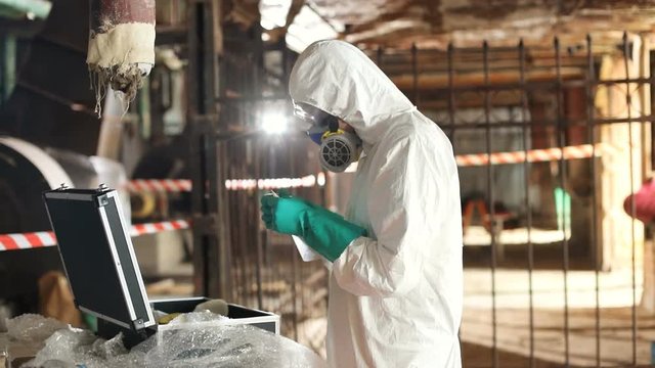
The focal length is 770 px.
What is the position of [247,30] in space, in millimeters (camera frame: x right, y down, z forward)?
(-545, -1045, 5230)

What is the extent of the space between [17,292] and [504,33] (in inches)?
182

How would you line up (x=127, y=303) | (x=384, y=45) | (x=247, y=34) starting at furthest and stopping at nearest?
(x=384, y=45)
(x=247, y=34)
(x=127, y=303)

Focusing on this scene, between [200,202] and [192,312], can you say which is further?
[200,202]

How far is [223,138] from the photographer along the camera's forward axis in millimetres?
4062

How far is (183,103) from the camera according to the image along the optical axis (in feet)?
25.5

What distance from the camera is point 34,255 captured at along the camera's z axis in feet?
14.5

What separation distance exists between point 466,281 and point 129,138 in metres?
4.09

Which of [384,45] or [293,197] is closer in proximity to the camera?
[293,197]

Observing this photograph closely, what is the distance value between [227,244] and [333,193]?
4059 millimetres

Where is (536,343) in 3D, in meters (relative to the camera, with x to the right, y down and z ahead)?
(1.51, 1.16, 5.56)

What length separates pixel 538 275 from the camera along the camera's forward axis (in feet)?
29.4

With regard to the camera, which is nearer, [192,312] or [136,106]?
[192,312]

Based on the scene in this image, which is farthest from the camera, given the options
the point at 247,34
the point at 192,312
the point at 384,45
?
the point at 384,45

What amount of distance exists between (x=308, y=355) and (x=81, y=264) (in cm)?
66

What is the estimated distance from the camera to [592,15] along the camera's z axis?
6.00 meters

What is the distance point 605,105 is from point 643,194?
17.0 feet

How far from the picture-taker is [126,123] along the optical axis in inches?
275

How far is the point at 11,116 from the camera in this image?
174 inches

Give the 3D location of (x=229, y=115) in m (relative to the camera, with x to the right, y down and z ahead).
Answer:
(-0.62, -0.43, 4.85)

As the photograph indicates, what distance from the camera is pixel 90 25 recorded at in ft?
6.46

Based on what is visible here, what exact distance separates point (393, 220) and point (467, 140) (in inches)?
397

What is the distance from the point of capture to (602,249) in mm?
8641
